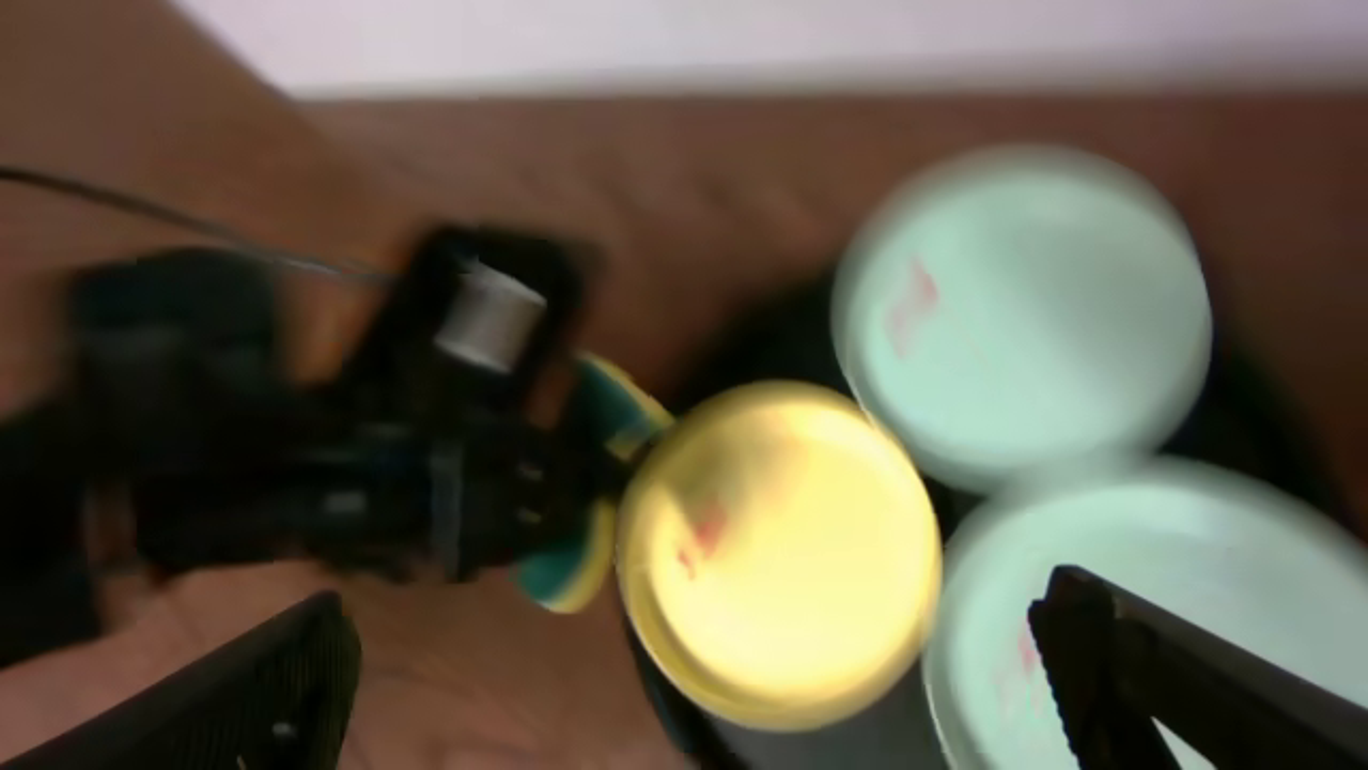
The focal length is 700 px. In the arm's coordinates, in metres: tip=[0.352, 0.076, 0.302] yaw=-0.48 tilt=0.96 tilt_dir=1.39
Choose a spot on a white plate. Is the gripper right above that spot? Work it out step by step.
White plate: at (1193, 535)
Where the gripper would land: (916, 705)
Gap right in the image: about 0.134 m
Gap up in the image: about 0.069 m
Image right, in the arm's axes = (cos(yaw), sin(yaw)) = (cos(-0.48), sin(-0.48)) = (0.887, -0.462)
Image up, in the arm's axes = (-sin(yaw), cos(yaw)) = (0.462, 0.887)
Move = gap right * image right + gap up * image up = 0.134 * (0.887, -0.462) + 0.069 * (0.462, 0.887) = (0.151, -0.001) m
New position = tip + move = (0.352, 0.076) + (0.151, -0.001) = (0.503, 0.075) m
Length of the move = sqrt(0.151^2 + (-0.001)^2) = 0.151 m
Lined up (within 0.02 m)? 0.151 >= 0.02, so no
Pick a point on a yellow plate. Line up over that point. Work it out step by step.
Yellow plate: at (776, 533)
Where the gripper would land: (916, 705)
Gap right in the image: about -0.065 m
Gap up in the image: about 0.092 m
Image right, in the arm's axes = (cos(yaw), sin(yaw)) = (cos(-0.48), sin(-0.48)) = (0.887, -0.462)
Image up, in the arm's axes = (-sin(yaw), cos(yaw)) = (0.462, 0.887)
Move = gap right * image right + gap up * image up = -0.065 * (0.887, -0.462) + 0.092 * (0.462, 0.887) = (-0.015, 0.112) m
New position = tip + move = (0.352, 0.076) + (-0.015, 0.112) = (0.337, 0.188) m
Length of the move = sqrt((-0.015)^2 + 0.112^2) = 0.113 m
Lined up already (within 0.02 m)? 0.113 >= 0.02, so no
